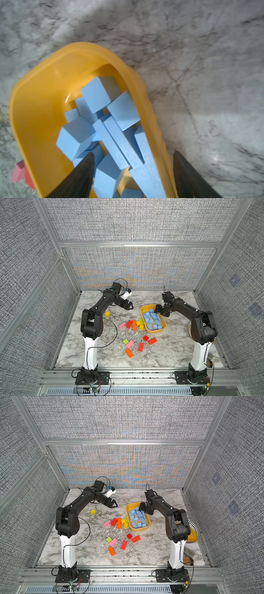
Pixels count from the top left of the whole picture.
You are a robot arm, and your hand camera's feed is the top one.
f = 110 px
Looking at this photo, what's the depth of the blocks at (x=102, y=123), in cm? No need to be exact. Digits only.
13

The tub wall at (x=36, y=89) is how far from the camera, in cm? No need to be exact. Digits only.
14

How far would I have to move to get from the tub wall at (x=36, y=89) to the blocks at (x=102, y=123) in a straight line, in cm? No need to be exact. Digits only.
9

Looking at this photo, what's the depth of the surface at (x=100, y=126), in cm? No need to be exact. Digits only.
13

How far off is the surface at (x=245, y=110) from whoever took this picture, in cm? No need to be exact. Digits only.
11

Now determine: the surface at (x=45, y=152) or the surface at (x=122, y=130), which is farther from the camera?
surface at (x=45, y=152)

What's nearer the camera in this picture, the surface at (x=39, y=189) or the surface at (x=225, y=121)?
surface at (x=225, y=121)

In three-dimensional space, how far apart are the surface at (x=55, y=112) and the surface at (x=100, y=126), in cm? No need to be exact. Digits only.
9

